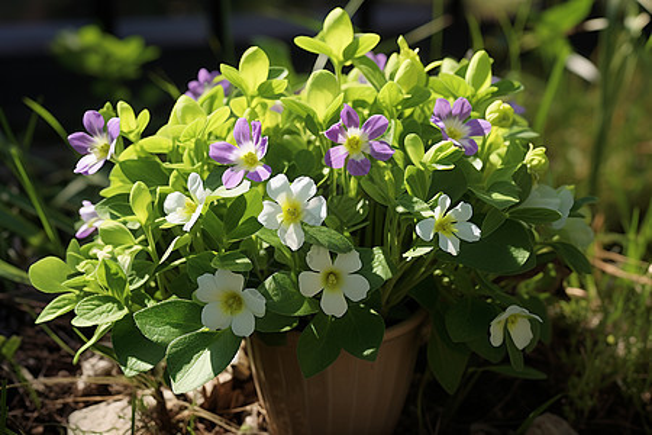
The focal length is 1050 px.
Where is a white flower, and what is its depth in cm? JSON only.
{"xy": [196, 200], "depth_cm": 59.6}
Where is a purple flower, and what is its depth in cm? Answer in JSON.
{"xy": [357, 142], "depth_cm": 59.8}
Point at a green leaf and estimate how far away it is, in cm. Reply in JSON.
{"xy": [445, 357], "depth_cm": 68.2}
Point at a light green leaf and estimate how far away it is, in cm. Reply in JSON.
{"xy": [200, 357], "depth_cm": 59.7}
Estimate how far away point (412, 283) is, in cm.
65.2
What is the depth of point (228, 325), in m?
0.591
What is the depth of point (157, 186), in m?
0.657
